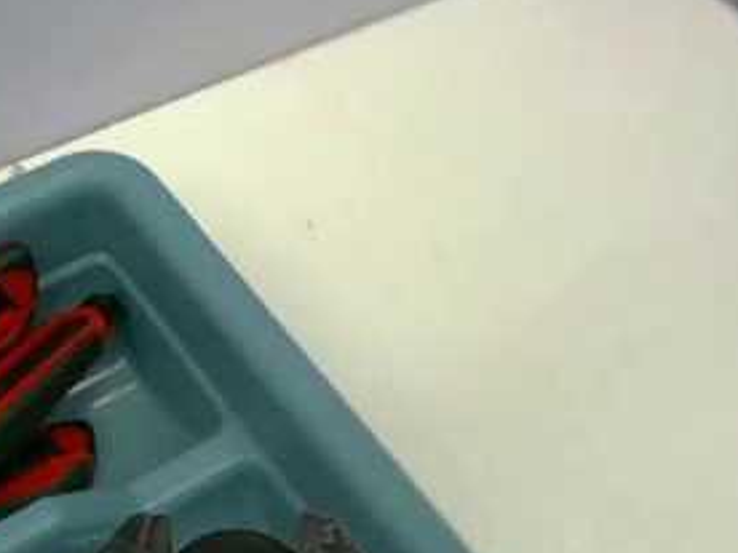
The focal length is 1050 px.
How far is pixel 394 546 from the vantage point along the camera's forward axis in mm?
338

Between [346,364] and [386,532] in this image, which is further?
[346,364]

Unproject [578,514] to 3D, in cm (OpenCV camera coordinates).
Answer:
(9.0, 10.3, 45.0)

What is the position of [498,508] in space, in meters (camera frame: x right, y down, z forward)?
(0.056, 0.100, 0.447)

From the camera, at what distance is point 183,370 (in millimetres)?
420

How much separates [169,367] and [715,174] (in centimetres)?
33.2

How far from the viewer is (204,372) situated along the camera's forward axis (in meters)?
0.409

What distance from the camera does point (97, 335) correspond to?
427 millimetres

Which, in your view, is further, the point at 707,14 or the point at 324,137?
the point at 707,14

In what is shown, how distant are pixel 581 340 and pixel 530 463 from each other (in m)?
0.077

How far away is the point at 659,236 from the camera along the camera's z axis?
0.564m

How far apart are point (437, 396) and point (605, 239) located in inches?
5.47

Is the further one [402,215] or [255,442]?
[402,215]

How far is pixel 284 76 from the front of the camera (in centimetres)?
61.2

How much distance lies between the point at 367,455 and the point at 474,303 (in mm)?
179

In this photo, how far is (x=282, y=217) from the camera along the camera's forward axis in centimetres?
54.2

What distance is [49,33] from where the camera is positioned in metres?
0.517

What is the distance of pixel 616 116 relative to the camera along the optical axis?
0.621 m

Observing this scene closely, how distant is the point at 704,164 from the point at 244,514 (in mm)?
346

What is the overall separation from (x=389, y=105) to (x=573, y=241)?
5.21 inches

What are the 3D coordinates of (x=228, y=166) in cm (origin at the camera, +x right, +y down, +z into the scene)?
(-7.5, -5.7, 56.2)

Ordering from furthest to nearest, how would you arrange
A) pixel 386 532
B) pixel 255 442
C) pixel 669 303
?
1. pixel 669 303
2. pixel 255 442
3. pixel 386 532

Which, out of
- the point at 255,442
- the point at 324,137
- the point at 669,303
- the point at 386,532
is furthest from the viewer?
the point at 324,137
